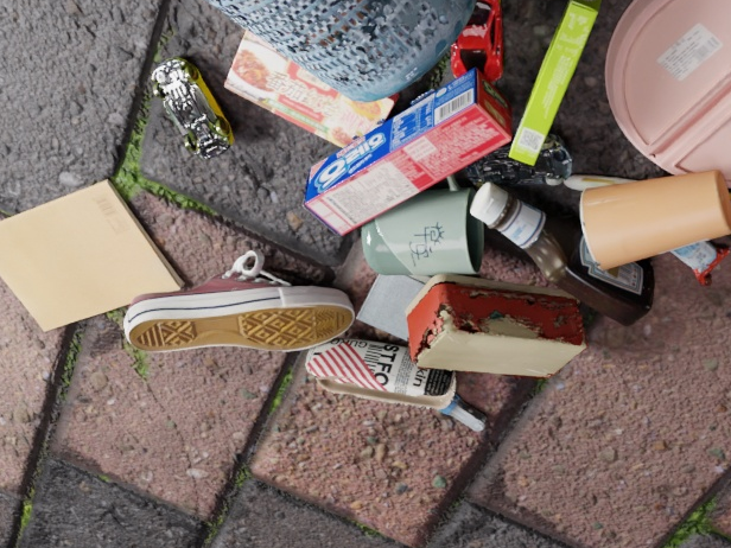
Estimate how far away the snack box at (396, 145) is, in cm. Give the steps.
Opposite edges: (307, 208), (503, 97)
Physical size ≈ 20.7 cm
Apparent size = √((503 − 307)² + (208 − 97)²) = 225 px
Focal length ≈ 1090 px
Distance = focal length × physical size / apparent size = 1090 × 20.7 / 225 = 100.3 cm
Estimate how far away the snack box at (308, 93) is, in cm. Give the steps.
Opposite edges: (233, 56), (384, 120)
Physical size ≈ 15.4 cm
Apparent size = √((384 − 233)² + (120 − 56)²) = 164 px
Distance = focal length × physical size / apparent size = 1090 × 15.4 / 164 = 102.4 cm
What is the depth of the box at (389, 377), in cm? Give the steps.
Opposite edges: (304, 358), (455, 384)
Physical size ≈ 16.8 cm
Apparent size = √((455 − 304)² + (384 − 358)²) = 153 px
Distance = focal length × physical size / apparent size = 1090 × 16.8 / 153 = 119.7 cm
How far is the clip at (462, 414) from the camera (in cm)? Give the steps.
Opposite edges: (441, 408), (483, 431)
Physical size ≈ 5.4 cm
Apparent size = √((483 − 441)² + (431 − 408)²) = 48 px
Distance = focal length × physical size / apparent size = 1090 × 5.4 / 48 = 122.6 cm
